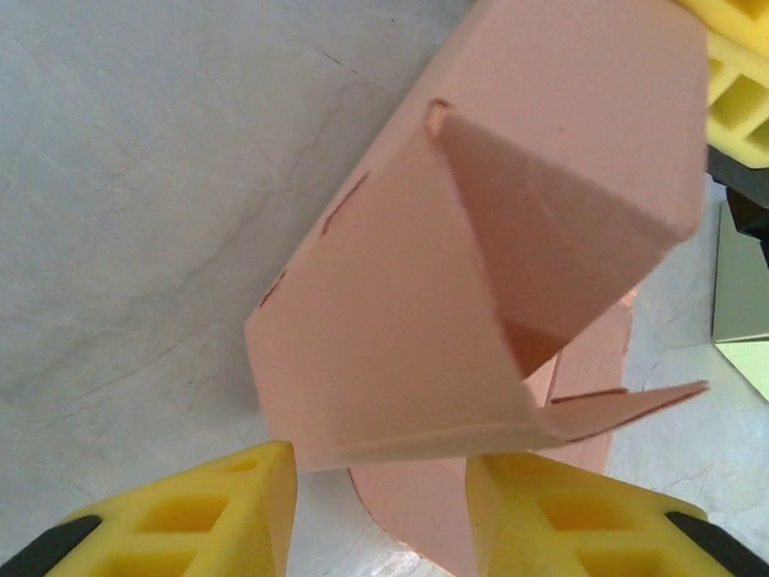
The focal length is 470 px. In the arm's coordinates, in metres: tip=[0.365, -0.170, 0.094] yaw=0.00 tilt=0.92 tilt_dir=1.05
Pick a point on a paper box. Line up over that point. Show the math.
Paper box: pixel (385, 313)
Where the gripper would land: (381, 468)
Gap right in the image ≈ -0.014 m
Gap up in the image ≈ 0.024 m
Image right, in the arm's axes = (cos(yaw), sin(yaw)) = (cos(0.00), sin(0.00)) = (1.000, 0.000)
Image up, in the arm's axes = (-sin(yaw), cos(yaw)) = (0.000, 1.000)
Move = gap right × image right + gap up × image up = -0.014 × (1.000, 0.000) + 0.024 × (0.000, 1.000) = (-0.014, 0.024) m
Goal = tip + move = (0.365, -0.170) + (-0.014, 0.024) = (0.351, -0.146) m
Length of the move = √((-0.014)² + 0.024²) = 0.028 m
Lined up before the move (within 0.02 m)? 0.028 ≥ 0.02, so no
